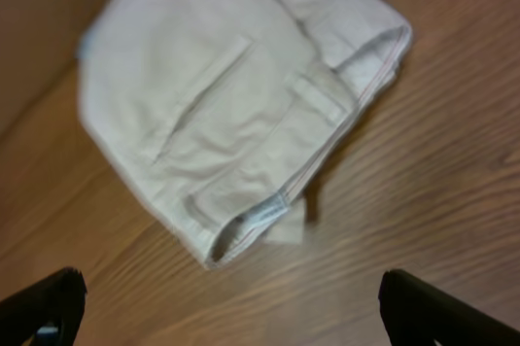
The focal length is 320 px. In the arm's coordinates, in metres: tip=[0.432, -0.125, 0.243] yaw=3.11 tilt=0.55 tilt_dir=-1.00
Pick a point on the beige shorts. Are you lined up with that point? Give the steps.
Beige shorts: pixel (228, 91)
Going straight down, the gripper lands at: (304, 213)
Gap right in the image ≈ -0.060 m
Gap up in the image ≈ 0.104 m
Image right, in the arm's axes = (cos(yaw), sin(yaw)) = (cos(3.11), sin(3.11)) = (-1.000, 0.032)
Image up, in the arm's axes = (-sin(yaw), cos(yaw)) = (-0.032, -1.000)
Move = gap right × image right + gap up × image up = -0.060 × (-1.000, 0.032) + 0.104 × (-0.032, -1.000) = (0.057, -0.106) m
Target = tip + move = (0.432, -0.125) + (0.057, -0.106) = (0.489, -0.231) m
Length of the move = √(0.057² + (-0.106)²) = 0.120 m
Lined up (within 0.02 m)? 0.120 ≥ 0.02, so no
